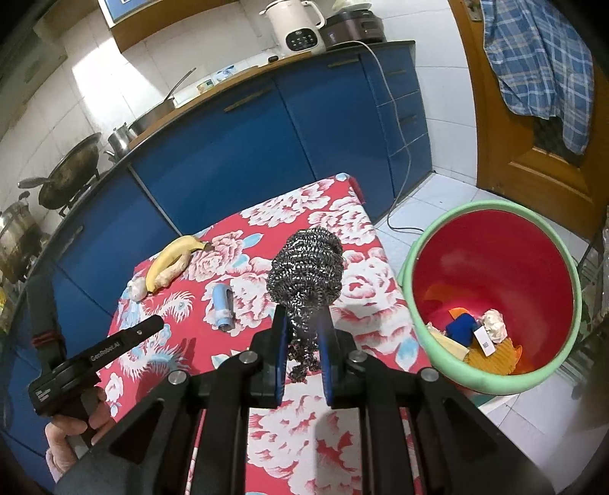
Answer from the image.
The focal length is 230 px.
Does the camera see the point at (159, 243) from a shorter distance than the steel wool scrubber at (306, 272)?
No

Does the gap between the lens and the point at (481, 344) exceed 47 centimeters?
No

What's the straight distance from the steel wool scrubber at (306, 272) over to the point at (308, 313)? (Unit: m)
0.020 meters

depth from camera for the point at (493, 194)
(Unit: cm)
88.8 centimeters

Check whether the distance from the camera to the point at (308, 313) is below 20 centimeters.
Yes

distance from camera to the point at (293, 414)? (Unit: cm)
16.4 centimeters

